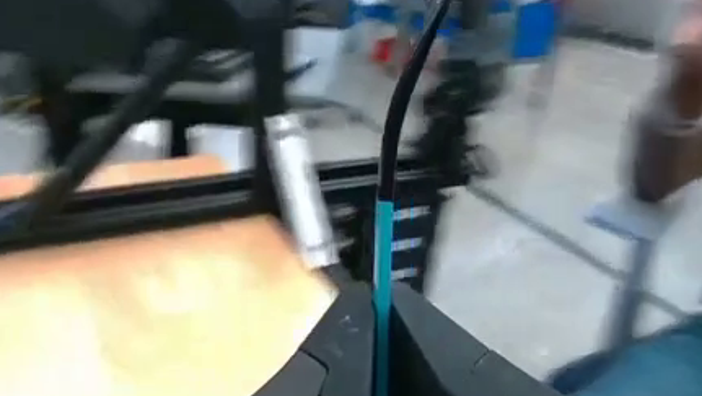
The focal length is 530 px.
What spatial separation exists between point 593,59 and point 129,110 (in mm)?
5922

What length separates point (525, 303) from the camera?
6.119ft

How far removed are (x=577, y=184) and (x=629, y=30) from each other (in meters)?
2.712

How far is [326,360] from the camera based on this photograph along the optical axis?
7.0 cm

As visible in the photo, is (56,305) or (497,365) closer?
(497,365)

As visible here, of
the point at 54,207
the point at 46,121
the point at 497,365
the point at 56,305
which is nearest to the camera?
the point at 497,365

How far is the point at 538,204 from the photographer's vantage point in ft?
8.775

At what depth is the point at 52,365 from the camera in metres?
0.327

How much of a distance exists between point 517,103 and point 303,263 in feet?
13.216

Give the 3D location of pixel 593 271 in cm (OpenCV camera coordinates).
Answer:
(95.3, 29.1, 211.2)

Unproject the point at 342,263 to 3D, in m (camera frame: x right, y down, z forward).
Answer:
(-0.011, 0.078, 0.624)

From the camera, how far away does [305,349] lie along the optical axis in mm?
74

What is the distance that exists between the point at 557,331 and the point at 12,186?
1.636 meters

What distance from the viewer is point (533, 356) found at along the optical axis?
5.267 feet

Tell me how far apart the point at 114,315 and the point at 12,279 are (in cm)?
10.1

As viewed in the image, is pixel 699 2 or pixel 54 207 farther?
pixel 699 2

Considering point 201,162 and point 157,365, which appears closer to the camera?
point 157,365

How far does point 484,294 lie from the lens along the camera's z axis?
1897mm

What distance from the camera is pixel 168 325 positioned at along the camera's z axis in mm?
376

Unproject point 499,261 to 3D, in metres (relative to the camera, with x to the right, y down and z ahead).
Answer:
(0.590, 0.257, 2.138)

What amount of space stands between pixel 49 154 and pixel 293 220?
1.471 ft

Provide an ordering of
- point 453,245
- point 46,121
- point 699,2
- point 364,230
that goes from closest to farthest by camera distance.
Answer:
point 364,230
point 46,121
point 453,245
point 699,2

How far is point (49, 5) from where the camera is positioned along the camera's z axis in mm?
79
